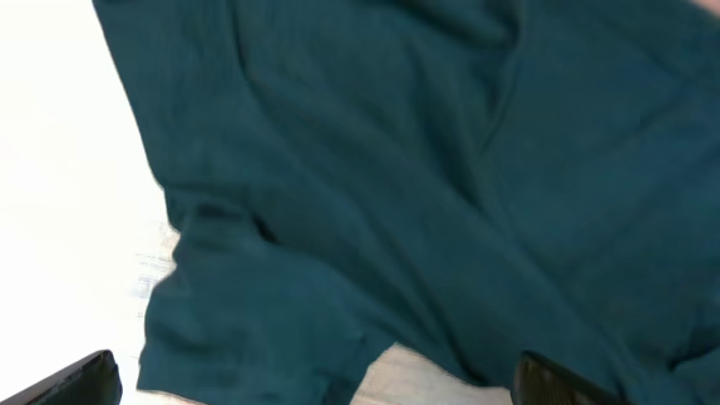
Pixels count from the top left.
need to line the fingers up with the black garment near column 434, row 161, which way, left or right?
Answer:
right
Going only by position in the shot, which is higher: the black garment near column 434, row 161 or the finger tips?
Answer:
the black garment near column 434, row 161
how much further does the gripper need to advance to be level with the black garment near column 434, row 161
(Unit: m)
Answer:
roughly 0.220 m
